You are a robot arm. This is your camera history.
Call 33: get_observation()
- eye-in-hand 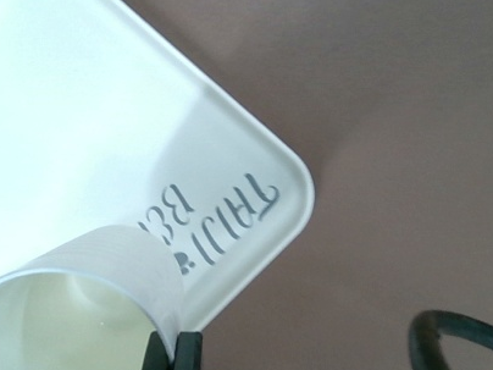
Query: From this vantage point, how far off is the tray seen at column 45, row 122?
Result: 26.7cm.
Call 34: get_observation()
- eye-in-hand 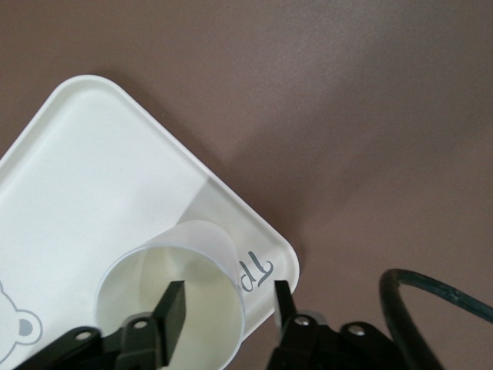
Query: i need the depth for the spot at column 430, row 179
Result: 21.8cm.
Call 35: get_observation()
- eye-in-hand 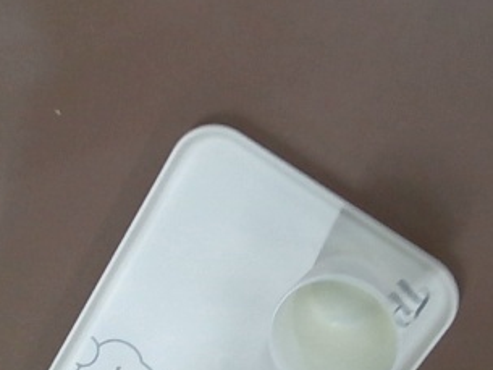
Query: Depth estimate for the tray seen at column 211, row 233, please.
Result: 44.4cm.
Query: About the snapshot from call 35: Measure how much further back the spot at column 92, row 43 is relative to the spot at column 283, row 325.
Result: 5.8cm.
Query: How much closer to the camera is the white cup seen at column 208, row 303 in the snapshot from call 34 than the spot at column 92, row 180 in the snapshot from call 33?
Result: 6.5cm.
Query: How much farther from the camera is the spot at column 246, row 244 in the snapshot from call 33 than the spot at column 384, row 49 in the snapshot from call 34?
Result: 8.2cm.
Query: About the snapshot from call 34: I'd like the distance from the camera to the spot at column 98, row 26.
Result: 20.7cm.
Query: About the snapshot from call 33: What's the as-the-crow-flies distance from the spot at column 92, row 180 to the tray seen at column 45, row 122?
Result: 4.3cm.
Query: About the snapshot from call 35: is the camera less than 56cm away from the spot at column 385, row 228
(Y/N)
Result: Y.
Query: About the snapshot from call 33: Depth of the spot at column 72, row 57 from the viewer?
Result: 25.8cm.
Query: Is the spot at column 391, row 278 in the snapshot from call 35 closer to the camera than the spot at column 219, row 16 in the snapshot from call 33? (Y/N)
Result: N.
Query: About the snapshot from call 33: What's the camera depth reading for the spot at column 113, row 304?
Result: 21.9cm.
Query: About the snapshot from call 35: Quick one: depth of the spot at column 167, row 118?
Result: 44.0cm.
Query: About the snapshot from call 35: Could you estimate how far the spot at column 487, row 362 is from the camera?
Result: 41.9cm.
